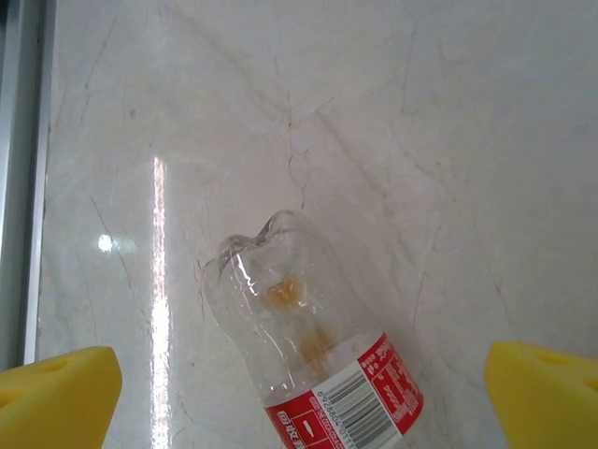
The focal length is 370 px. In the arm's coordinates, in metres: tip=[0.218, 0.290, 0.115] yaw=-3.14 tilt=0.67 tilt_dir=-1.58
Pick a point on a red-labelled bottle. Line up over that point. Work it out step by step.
Red-labelled bottle: at (314, 355)
Spot straight below the gripper: (299, 342)
Gap right in the image ~ 0.006 m
Gap up in the image ~ -0.005 m
Image right, in the arm's axes = (cos(yaw), sin(yaw)) = (cos(-3.14), sin(-3.14)) = (-1.000, -0.002)
Image up, in the arm's axes = (-sin(yaw), cos(yaw)) = (0.002, -1.000)
Move = gap right * image right + gap up * image up = 0.006 * (-1.000, -0.002) + (-0.005) * (0.002, -1.000) = (-0.006, 0.005) m
Target = tip + move = (0.218, 0.290) + (-0.006, 0.005) = (0.212, 0.295) m
Length of the move = sqrt((-0.006)**2 + 0.005**2) = 0.008 m
Already lined up (within 0.02 m)? 0.008 < 0.02, so yes
